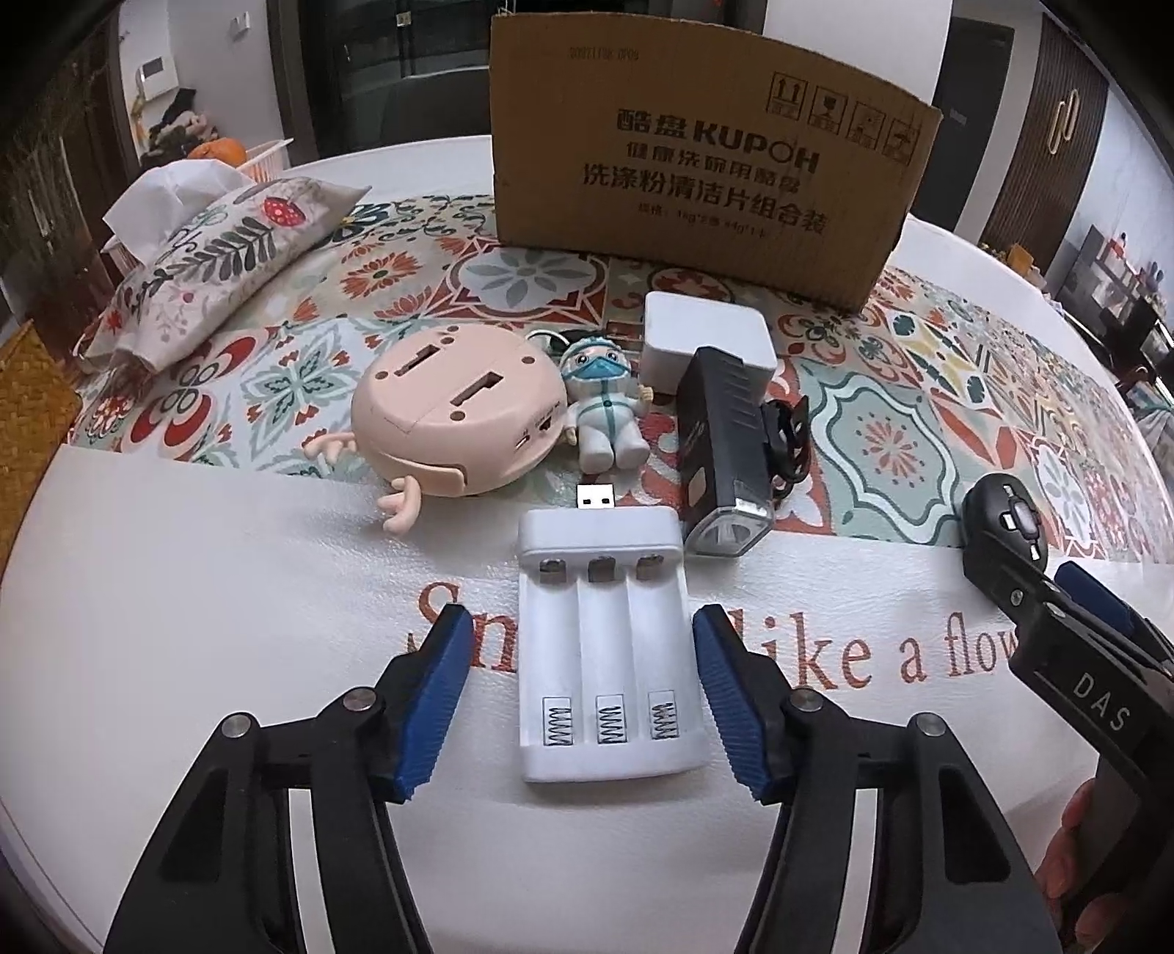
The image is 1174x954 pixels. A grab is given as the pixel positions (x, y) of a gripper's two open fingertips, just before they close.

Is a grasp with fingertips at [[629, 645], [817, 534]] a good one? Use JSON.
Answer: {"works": false, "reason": "slips"}

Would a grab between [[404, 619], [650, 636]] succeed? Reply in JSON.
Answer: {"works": false, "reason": "finger_hits_object"}

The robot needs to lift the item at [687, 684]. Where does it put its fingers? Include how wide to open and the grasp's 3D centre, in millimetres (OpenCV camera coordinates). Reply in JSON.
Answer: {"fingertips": [[478, 647], [728, 641]], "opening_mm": 70, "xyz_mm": [7, 40, 118]}

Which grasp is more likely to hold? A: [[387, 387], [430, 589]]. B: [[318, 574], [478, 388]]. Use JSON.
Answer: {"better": "A", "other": "finger_hits_object"}

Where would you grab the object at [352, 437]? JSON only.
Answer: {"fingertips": [[318, 468], [488, 559]]}

